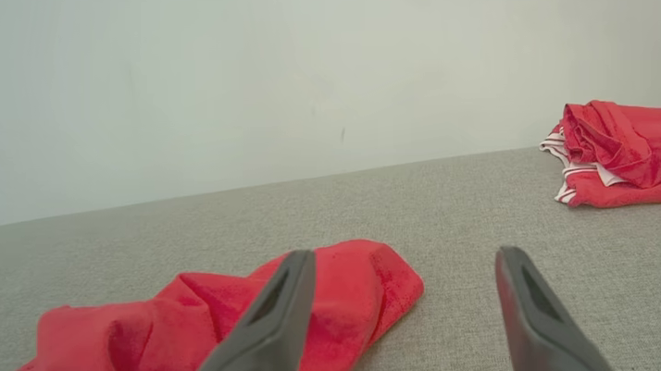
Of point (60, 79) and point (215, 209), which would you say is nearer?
point (215, 209)

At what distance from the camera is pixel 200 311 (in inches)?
8.40

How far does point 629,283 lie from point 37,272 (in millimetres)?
457

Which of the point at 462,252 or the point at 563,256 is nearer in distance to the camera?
the point at 563,256

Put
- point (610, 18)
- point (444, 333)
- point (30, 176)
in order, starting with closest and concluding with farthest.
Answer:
point (444, 333) < point (610, 18) < point (30, 176)

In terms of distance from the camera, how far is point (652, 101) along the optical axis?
1.812 ft

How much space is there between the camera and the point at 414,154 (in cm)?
64.9

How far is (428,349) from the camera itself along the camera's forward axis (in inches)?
8.86

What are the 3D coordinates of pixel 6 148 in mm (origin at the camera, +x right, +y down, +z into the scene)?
(-478, -51, 781)

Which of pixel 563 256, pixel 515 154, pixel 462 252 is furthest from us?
pixel 515 154

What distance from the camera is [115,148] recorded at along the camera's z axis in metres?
0.743

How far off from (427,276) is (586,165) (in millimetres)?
177

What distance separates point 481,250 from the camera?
286 mm

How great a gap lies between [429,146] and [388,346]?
44.7 cm

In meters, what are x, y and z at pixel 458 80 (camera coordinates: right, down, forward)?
(0.170, -0.140, 0.602)

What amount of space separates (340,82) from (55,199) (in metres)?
0.498

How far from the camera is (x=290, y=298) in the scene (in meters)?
0.095

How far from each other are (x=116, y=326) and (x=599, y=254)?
10.19 inches

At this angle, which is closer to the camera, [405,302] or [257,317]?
[257,317]

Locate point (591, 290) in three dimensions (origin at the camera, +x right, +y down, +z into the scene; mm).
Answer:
(147, 58, 229)

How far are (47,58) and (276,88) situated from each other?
31.4 centimetres

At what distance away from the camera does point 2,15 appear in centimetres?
70.5

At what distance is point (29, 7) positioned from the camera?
0.692 meters
